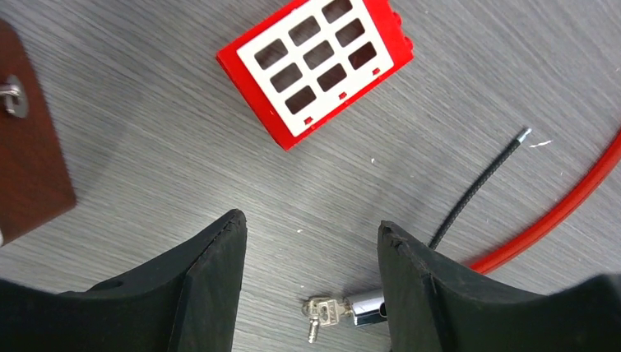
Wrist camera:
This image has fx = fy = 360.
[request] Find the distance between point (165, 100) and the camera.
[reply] 21.1 cm
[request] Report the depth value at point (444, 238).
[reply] 29.6 cm
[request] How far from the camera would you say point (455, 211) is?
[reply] 29.1 cm
